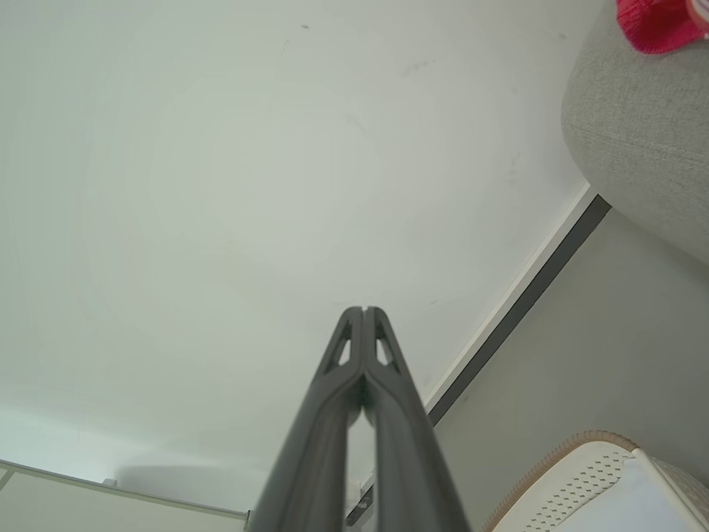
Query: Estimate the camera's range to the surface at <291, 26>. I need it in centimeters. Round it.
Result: 51 centimeters
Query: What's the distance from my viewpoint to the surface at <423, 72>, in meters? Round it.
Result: 0.54 meters
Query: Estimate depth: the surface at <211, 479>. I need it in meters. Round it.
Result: 1.00 meters
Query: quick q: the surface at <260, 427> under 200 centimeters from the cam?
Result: Yes
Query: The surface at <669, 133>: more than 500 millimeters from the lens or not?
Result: No
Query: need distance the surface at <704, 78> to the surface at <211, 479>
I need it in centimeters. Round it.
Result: 125 centimeters
